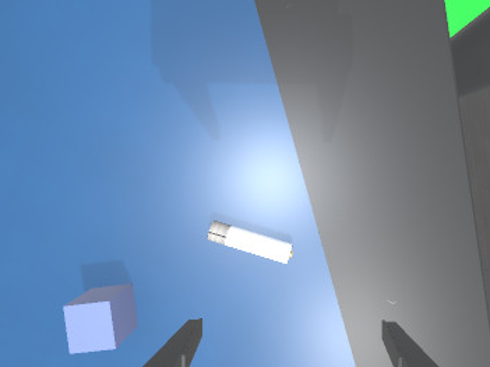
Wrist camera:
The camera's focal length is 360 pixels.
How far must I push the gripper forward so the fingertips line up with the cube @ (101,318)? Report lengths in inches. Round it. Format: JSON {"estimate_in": 3}
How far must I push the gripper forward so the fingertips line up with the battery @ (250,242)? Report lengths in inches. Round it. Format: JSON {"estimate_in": 3}
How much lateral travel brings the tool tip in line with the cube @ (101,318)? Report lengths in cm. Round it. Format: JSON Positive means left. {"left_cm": 9}
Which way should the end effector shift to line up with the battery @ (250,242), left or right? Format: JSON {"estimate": "left"}
